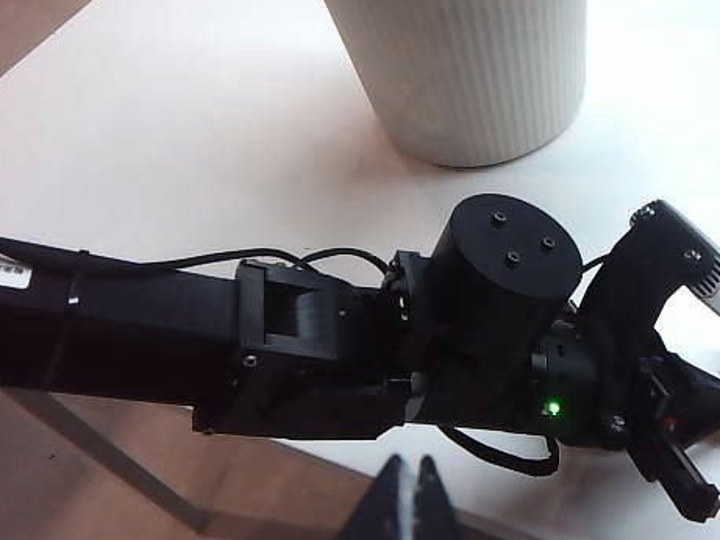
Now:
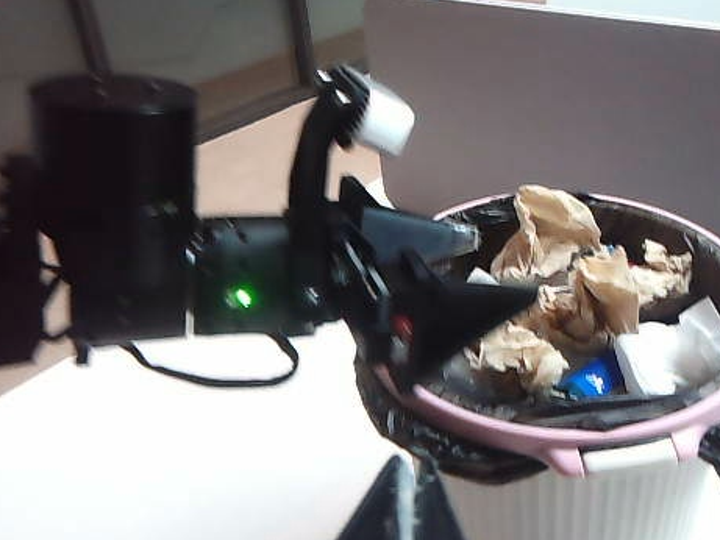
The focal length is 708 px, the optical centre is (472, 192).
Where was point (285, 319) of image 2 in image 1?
moved
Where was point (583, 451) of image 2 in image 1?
out of view
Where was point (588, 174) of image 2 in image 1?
out of view
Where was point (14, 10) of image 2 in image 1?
out of view
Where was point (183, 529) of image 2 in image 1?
[154, 161]
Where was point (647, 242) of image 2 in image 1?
out of view
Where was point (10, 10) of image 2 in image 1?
out of view
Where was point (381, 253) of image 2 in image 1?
out of view
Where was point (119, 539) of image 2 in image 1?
[98, 182]
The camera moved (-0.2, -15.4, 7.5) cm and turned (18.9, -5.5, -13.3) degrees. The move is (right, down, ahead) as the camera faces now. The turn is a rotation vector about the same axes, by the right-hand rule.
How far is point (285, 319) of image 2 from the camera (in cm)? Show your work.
Match in image 1: it moved, so can't triangulate
Estimated depth ~ 32.8 cm
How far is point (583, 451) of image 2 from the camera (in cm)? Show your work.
Match in image 1: out of view, so can't triangulate
Estimated depth ~ 34.2 cm
